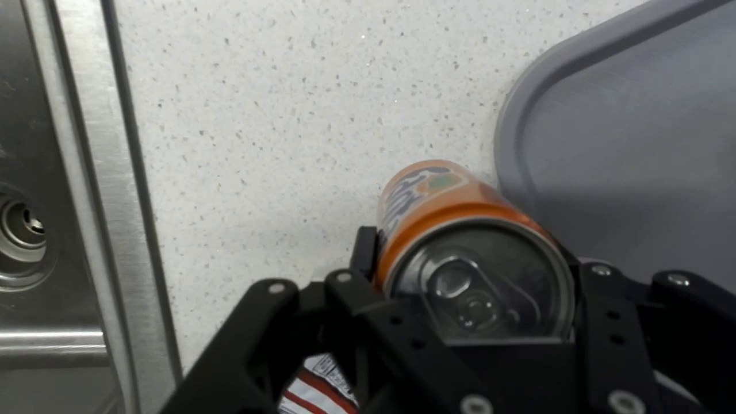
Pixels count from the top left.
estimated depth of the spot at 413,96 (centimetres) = 24
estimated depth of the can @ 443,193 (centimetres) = 14
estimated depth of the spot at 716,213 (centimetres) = 27
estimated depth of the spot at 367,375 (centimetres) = 11
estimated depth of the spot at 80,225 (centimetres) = 27
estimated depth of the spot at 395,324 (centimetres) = 10
